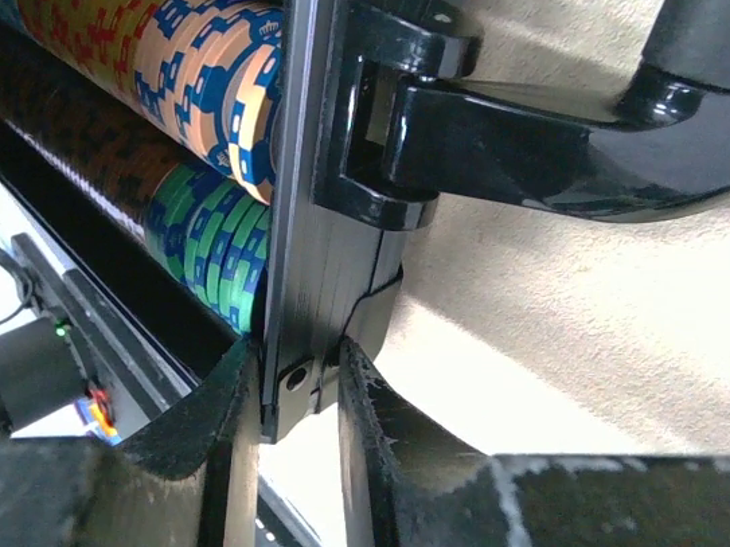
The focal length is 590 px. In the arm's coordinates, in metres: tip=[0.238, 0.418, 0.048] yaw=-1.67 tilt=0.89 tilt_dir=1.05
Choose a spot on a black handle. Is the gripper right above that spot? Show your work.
Black handle: pixel (535, 155)
Where the gripper would land: (395, 308)
Error right in the image ≈ 0.049 m
Error up in the image ≈ 0.065 m
Image right, in the arm's axes = (cos(yaw), sin(yaw)) = (cos(-1.67), sin(-1.67)) = (-0.099, -0.995)
Image up, in the arm's axes = (-sin(yaw), cos(yaw)) = (0.995, -0.099)
Move = error right × image right + error up × image up = 0.049 × (-0.099, -0.995) + 0.065 × (0.995, -0.099) = (0.060, -0.055) m
Target = tip + move = (0.238, 0.418) + (0.060, -0.055) = (0.298, 0.363) m
Distance to move = √(0.060² + (-0.055)²) = 0.081 m
Lined up (within 0.02 m)? 0.081 ≥ 0.02, so no
